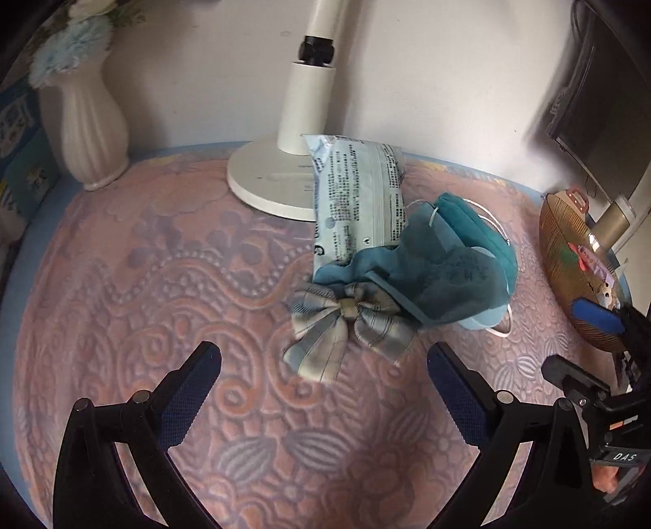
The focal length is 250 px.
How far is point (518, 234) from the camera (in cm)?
26.9
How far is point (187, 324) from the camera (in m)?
0.137
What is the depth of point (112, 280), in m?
0.137
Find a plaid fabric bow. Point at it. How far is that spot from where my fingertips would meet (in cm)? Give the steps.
Where the fingertips would meet: pixel (322, 336), depth ~ 13.1 cm
Plaid fabric bow: pixel (320, 316), depth ~ 14.3 cm
Ahead = object depth - fingertip depth = 14.3 - 13.1 = 1.2 cm
Right of the fingertips ~ -0.1 cm
Down from the fingertips ~ -0.9 cm
Straight-line distance = sqrt(ahead**2 + right**2 + down**2) = sqrt(1.2**2 + (-0.1)**2 + (-0.9)**2) = 1.5 cm
